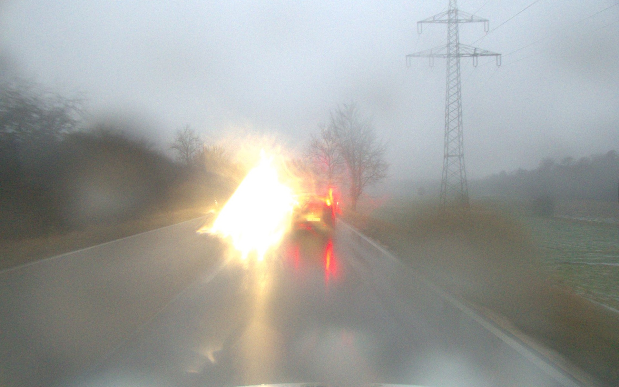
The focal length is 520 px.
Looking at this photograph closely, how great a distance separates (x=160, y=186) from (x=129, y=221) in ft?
37.4

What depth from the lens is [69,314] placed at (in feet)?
20.8

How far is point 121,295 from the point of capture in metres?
7.68

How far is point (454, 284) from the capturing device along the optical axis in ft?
28.9

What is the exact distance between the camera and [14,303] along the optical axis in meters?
6.96

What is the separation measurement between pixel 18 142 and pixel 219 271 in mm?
14453

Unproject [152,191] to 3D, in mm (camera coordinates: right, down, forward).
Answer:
(-11055, 90, 35428)

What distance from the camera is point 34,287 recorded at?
326 inches

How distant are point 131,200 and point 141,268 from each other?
2021cm

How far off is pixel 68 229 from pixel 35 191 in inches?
143

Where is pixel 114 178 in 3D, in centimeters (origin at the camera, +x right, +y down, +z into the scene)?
(-1088, -61, 2828)

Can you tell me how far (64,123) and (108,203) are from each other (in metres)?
4.09

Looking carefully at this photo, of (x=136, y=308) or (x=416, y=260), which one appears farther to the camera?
(x=416, y=260)

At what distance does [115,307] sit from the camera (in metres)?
6.73

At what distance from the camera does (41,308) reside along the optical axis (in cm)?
683

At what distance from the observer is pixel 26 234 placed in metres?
18.6

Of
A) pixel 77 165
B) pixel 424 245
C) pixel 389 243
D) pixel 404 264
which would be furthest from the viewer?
pixel 77 165

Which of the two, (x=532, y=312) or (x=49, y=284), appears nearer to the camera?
(x=532, y=312)

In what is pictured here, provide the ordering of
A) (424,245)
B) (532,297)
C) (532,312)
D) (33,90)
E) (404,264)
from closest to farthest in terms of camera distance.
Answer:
(532,312)
(532,297)
(404,264)
(424,245)
(33,90)

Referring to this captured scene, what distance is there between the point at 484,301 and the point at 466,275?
183 centimetres

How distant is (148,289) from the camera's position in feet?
25.8

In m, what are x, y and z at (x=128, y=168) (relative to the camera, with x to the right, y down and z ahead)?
(-10.95, -1.22, 30.62)

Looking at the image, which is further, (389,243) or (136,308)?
(389,243)
